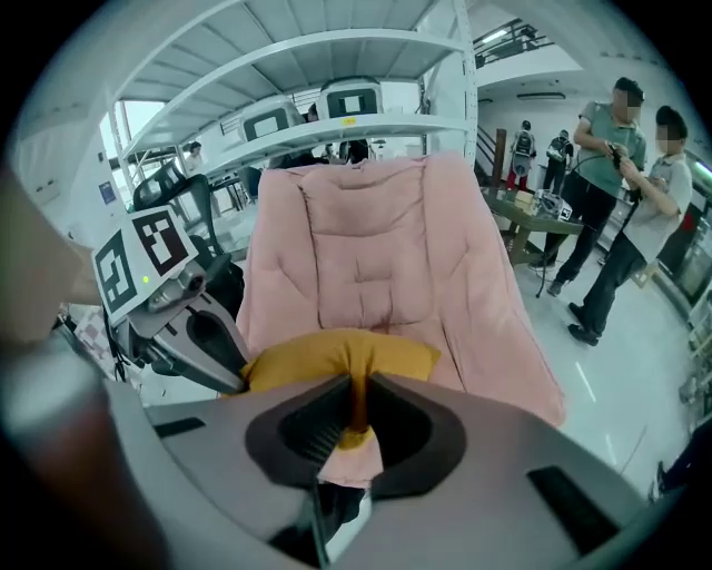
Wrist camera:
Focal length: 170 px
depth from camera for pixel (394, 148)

About 2.811 m.

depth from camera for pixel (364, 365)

About 0.113 m.

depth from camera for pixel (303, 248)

About 0.464 m.

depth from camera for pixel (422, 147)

About 1.011 m.

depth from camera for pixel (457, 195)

About 0.371 m.

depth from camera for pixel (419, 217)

About 0.465 m.

